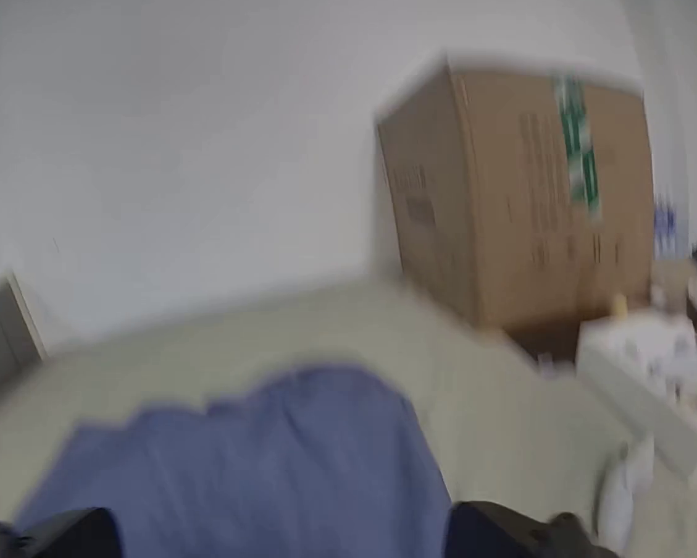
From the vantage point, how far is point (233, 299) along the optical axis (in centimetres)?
119.1

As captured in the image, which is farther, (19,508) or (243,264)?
(243,264)

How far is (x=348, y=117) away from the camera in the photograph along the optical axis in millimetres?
1107

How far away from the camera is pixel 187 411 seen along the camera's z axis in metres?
0.530

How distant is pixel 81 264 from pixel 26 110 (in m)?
0.701

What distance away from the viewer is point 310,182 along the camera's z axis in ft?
3.750

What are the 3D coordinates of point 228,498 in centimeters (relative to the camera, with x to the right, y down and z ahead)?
(-13.6, 25.9, 34.2)

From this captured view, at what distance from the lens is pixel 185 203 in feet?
3.590

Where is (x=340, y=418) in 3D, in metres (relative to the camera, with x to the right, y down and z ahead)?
(-0.007, 0.197, 0.474)

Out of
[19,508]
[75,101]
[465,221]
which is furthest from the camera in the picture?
[75,101]

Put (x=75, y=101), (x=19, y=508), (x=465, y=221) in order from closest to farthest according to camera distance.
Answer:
(x=19, y=508) → (x=465, y=221) → (x=75, y=101)

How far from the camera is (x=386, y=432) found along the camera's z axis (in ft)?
1.423

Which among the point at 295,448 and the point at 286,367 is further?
the point at 286,367

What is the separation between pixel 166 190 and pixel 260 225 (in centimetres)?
34.8

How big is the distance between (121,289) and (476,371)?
1.196 m

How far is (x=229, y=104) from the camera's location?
1038 mm

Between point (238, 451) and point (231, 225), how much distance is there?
85.8 centimetres

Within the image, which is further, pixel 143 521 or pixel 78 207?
pixel 78 207

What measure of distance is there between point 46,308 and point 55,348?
0.183 m

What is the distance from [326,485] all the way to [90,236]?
1.222 m

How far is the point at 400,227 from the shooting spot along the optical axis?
1149mm

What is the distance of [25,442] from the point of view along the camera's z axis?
479mm

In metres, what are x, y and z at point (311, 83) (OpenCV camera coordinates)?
(-0.091, -0.649, 1.060)
